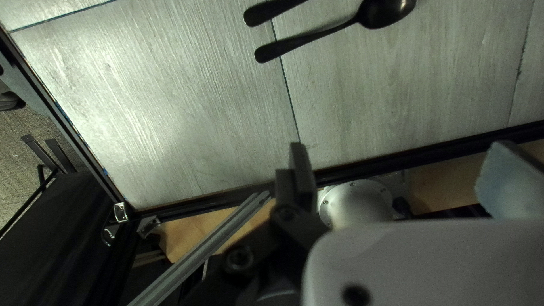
For this image, is the spoon seen at <388, 12> less than 20 cm away from the camera? True or false?
Answer:
false
Which object, the surface at <216, 80> or the surface at <441, 151>, has more distance to the camera?
Answer:
the surface at <441, 151>
The spoon seen at <388, 12> to the surface at <176, 72>, how far?
Answer:
27.2 cm
